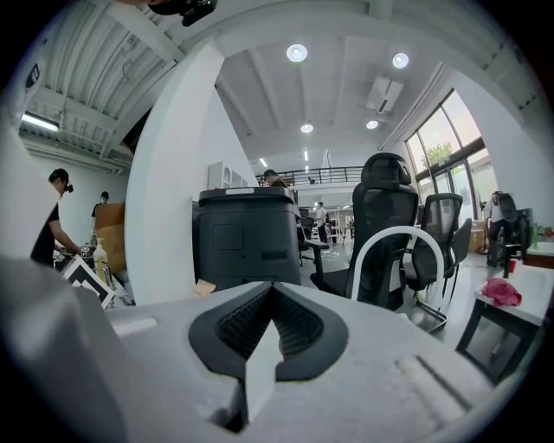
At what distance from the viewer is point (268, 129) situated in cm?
547.5

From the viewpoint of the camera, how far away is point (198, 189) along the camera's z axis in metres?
1.73

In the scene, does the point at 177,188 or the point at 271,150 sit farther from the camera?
the point at 271,150

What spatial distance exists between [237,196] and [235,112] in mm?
5913

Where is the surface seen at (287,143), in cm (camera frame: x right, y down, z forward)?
(64.1, -365.1, 582.0)

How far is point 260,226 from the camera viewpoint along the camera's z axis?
24.32 inches

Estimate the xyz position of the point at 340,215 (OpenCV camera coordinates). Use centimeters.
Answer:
(326.4, -16.8, 606.8)

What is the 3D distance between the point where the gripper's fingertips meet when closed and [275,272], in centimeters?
53.8

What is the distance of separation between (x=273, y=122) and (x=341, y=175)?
156.15 inches

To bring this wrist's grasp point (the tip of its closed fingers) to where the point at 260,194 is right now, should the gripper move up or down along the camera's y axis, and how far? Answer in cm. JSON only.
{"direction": "up", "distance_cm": 16.1}

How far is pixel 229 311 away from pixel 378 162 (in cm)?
75.7

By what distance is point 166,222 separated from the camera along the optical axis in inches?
17.16

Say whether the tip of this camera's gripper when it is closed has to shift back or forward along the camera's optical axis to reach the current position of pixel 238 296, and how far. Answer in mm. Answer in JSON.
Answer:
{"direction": "back", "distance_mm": 24}

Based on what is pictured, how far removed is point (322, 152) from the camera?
5.80m

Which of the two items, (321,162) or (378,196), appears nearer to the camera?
(378,196)

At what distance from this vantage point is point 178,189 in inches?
19.59

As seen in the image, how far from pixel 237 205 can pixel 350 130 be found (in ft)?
22.26

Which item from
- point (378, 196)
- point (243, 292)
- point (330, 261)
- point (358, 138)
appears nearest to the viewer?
point (243, 292)

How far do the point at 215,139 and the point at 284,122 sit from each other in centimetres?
435.4

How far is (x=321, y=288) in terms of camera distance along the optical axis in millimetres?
722

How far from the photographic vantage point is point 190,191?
57.0 centimetres

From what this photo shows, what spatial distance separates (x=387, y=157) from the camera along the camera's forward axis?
18.88 inches

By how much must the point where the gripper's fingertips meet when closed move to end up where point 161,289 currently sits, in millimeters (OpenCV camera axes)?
(-428, 221, 266)

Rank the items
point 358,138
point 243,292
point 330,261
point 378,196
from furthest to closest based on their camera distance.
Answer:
point 358,138 > point 330,261 > point 378,196 > point 243,292

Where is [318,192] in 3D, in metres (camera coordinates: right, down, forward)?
(2.018, -1.180, 5.720)

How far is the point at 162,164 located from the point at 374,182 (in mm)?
884

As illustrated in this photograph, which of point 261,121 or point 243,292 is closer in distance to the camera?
point 243,292
